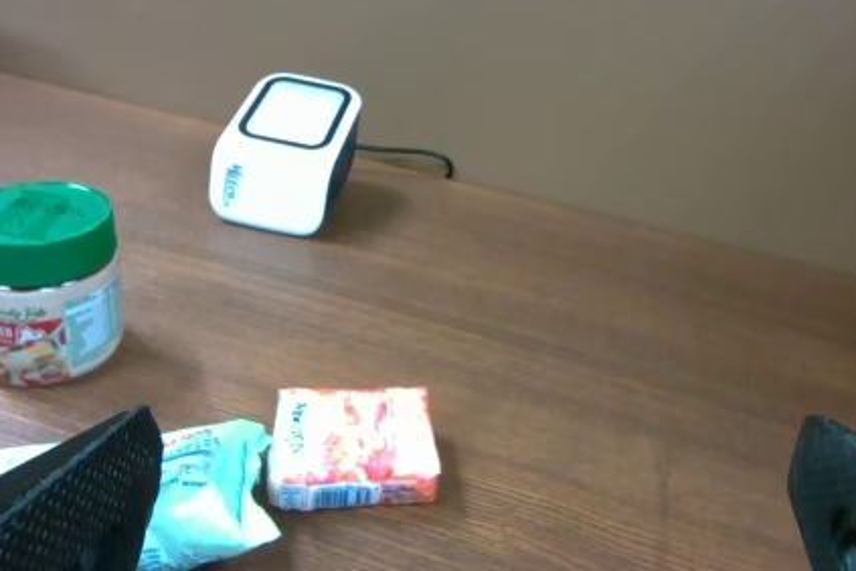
Is the gripper's horizontal pixel coordinate smaller or larger than the teal packet @ x=209, y=523's, when x is measured from the right edge of the camera image?
smaller
Someone facing the camera is told to glance toward the small container @ x=33, y=227. With 12 o'clock straight ahead, should they glance nearer 9 o'clock or 3 o'clock?
3 o'clock
